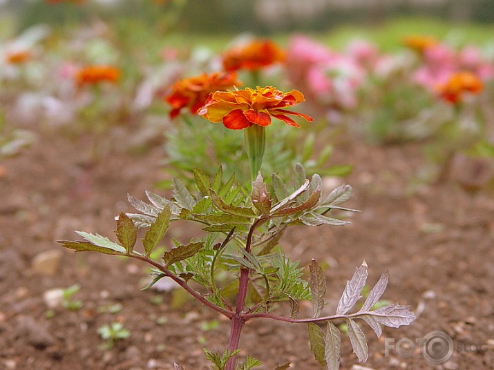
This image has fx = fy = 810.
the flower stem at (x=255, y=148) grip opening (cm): 0.8
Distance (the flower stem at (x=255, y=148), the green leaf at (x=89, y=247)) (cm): 8.7
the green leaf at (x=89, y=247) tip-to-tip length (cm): 2.8
